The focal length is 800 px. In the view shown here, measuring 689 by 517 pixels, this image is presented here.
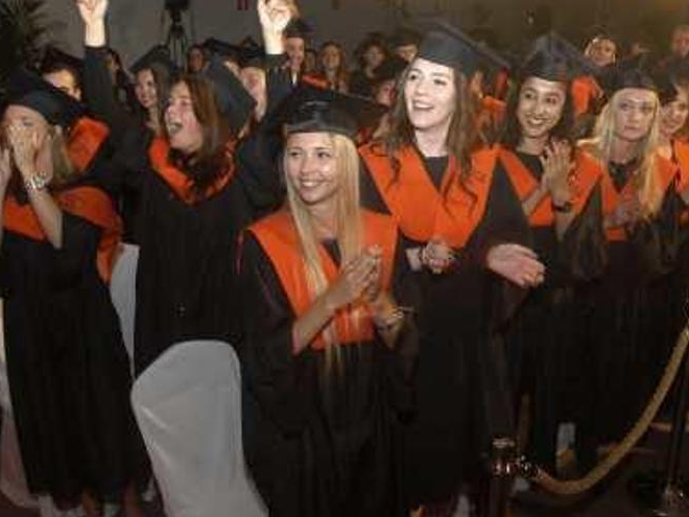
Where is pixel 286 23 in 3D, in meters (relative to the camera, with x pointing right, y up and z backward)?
(-0.25, 1.03, -3.50)

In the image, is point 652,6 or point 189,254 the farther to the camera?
point 652,6

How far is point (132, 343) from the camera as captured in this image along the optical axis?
13.0 ft

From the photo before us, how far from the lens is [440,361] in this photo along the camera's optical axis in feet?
11.2

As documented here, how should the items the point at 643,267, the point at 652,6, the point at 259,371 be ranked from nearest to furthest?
the point at 259,371 < the point at 643,267 < the point at 652,6

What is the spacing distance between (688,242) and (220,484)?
313cm

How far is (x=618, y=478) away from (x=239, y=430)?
2490 millimetres

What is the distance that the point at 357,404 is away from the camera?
2.87 metres

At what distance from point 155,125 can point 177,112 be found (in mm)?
1042

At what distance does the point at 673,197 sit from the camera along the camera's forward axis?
4.02 metres

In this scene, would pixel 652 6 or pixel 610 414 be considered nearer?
pixel 610 414

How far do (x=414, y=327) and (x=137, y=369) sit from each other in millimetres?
1666

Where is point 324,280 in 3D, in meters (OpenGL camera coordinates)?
(-0.07, -0.07, -2.68)

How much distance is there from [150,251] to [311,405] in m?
1.35

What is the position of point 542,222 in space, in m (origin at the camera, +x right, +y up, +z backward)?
(0.89, 0.16, -3.63)

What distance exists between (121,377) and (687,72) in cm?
350

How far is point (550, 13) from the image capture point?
1469cm

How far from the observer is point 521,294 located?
3.46 metres

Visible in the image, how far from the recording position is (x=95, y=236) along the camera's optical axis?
11.4 feet

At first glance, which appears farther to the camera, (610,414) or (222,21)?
(222,21)

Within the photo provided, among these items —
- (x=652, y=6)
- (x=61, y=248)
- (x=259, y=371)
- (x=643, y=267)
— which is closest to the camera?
(x=259, y=371)

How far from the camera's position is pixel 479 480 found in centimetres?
367

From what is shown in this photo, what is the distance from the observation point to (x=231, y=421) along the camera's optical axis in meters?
2.75
